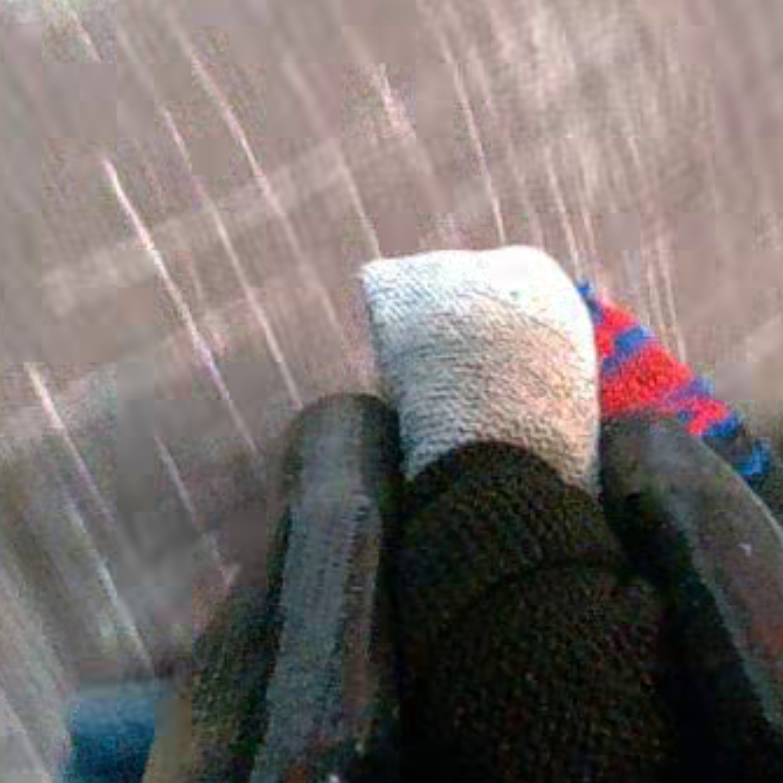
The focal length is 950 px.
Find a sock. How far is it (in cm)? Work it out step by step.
Location: (487, 358)
Opposite edges: (383, 376), (596, 366)
Size in pixels = √((596 − 383)² + (376 − 366)²) = 213 px
Real size ≈ 2.1 cm
Distance from the camera = focal length × real size / size in pixels = 950 × 2.1 / 213 = 9.4 cm
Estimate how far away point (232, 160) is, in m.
0.197
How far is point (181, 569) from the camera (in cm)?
18.7
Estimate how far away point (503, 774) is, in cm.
6.1
